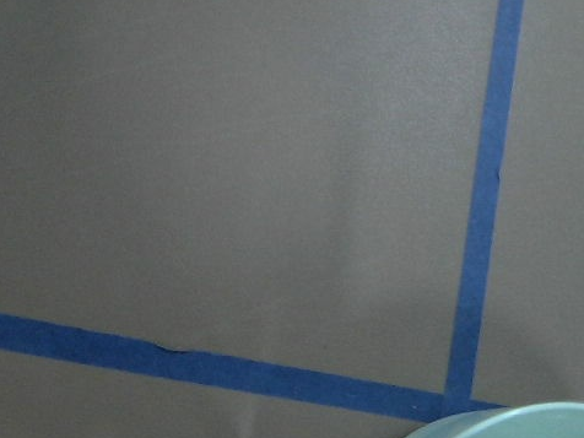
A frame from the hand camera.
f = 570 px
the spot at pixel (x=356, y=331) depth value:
7.3 in
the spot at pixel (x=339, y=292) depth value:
7.3 in
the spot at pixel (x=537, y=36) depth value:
8.2 in
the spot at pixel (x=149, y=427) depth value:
6.7 in
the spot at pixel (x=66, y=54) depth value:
7.1 in
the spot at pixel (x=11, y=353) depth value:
6.6 in
